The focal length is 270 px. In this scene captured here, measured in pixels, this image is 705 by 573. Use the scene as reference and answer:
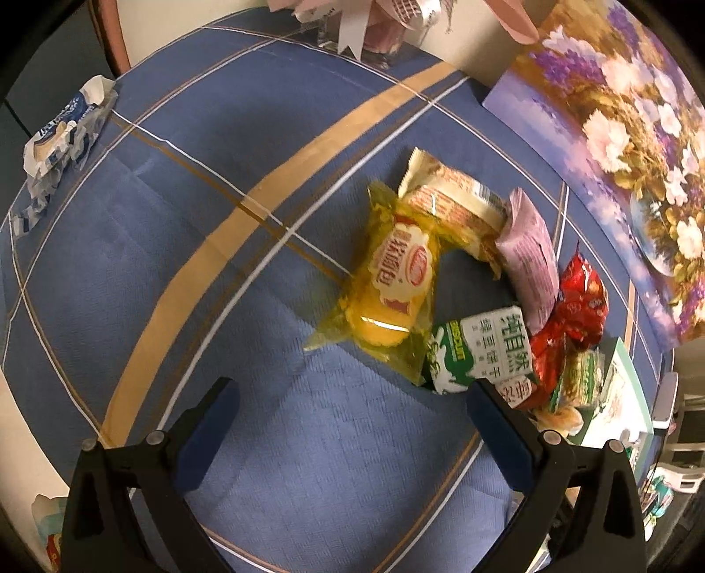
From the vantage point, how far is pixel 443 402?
16.3 cm

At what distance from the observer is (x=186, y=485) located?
0.052 m

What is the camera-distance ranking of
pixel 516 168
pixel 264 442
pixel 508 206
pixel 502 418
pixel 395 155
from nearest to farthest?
1. pixel 502 418
2. pixel 264 442
3. pixel 508 206
4. pixel 395 155
5. pixel 516 168

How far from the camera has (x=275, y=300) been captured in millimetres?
158

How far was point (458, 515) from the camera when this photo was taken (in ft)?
0.479

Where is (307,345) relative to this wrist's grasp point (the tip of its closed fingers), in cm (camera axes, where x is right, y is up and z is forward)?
(-2.6, 1.0, 2.5)

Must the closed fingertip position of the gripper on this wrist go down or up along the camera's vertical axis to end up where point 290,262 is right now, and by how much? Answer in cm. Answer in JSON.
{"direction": "up", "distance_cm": 6.0}

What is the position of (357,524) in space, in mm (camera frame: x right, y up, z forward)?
(4, -148, 136)

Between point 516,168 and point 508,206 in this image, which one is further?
point 516,168

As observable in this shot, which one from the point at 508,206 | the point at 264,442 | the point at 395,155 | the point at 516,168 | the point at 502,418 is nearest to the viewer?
the point at 502,418

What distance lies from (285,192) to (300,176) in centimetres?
1.8

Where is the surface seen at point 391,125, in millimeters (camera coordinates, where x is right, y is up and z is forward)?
(35, 156, 198)

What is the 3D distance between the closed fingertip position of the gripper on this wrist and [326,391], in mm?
31

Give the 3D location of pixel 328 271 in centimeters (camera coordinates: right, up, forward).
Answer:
(-1.4, 2.0, 16.7)

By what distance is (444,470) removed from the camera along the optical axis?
0.504ft

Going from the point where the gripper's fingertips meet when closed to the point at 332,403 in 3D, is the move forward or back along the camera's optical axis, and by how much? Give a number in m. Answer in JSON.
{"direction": "forward", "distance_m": 0.021}

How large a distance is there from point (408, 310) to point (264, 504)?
15.1 cm

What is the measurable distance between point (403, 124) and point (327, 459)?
268 millimetres

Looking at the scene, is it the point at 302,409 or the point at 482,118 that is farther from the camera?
the point at 482,118

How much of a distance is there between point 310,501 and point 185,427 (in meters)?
0.116

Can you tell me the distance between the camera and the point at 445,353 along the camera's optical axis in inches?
5.58

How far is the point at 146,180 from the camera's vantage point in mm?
154

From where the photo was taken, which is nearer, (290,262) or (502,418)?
(502,418)

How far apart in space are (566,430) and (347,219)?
23.2 cm

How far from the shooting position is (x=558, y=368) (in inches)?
6.47

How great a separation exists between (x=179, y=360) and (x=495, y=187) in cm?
27.8

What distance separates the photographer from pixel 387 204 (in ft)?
0.493
